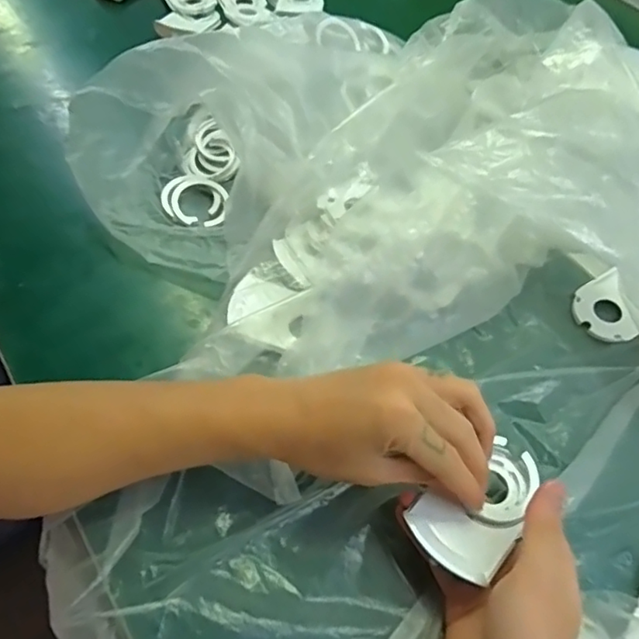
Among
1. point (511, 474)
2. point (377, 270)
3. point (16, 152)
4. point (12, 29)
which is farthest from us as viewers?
point (12, 29)

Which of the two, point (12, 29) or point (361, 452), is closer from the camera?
point (361, 452)

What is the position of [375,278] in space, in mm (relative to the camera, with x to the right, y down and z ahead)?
(40, -30, 411)

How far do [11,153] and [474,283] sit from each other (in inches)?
17.30

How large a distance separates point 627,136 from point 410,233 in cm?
16.4

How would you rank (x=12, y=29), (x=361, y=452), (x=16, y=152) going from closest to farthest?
(x=361, y=452) < (x=16, y=152) < (x=12, y=29)

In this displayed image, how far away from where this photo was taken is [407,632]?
333mm

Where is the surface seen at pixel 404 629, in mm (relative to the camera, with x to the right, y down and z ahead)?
(50, 180, 334)

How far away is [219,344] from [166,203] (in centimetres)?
17.8

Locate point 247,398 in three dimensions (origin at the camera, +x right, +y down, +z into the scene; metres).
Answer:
(-0.042, 0.046, 0.335)

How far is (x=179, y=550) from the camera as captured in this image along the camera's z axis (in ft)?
1.150

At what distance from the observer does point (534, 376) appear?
421 mm

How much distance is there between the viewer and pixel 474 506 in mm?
328

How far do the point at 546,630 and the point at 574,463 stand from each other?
0.143 metres

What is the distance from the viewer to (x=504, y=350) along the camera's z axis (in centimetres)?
44.7

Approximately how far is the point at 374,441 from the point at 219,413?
0.092 meters

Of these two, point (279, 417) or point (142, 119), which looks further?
point (142, 119)

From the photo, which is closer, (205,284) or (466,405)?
(466,405)

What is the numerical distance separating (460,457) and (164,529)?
186 mm

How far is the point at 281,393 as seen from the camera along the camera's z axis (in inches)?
13.17

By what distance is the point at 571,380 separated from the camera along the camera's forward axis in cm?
42.7

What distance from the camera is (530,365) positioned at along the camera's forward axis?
1.416 feet

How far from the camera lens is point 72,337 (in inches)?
17.09
